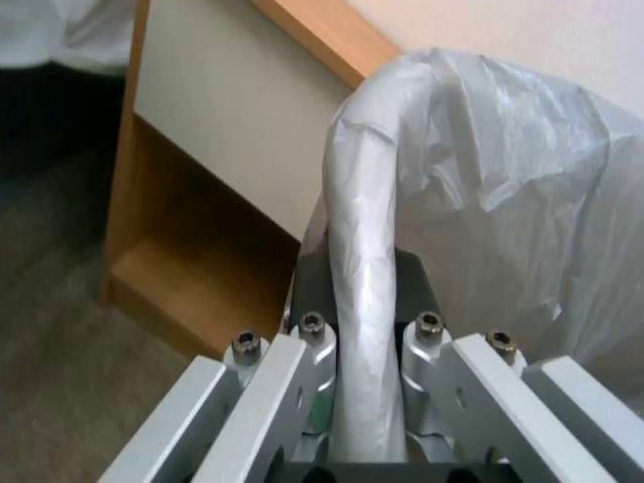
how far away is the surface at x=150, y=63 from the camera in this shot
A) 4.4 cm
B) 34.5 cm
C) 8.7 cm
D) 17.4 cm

B

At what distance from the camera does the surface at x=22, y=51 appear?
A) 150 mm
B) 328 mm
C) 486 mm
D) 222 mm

D

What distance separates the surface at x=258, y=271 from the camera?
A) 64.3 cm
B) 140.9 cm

A

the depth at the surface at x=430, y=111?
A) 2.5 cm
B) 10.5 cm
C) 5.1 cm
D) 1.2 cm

B

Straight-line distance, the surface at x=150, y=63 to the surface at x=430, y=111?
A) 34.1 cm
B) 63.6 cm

A

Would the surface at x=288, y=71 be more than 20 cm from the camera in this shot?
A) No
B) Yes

B

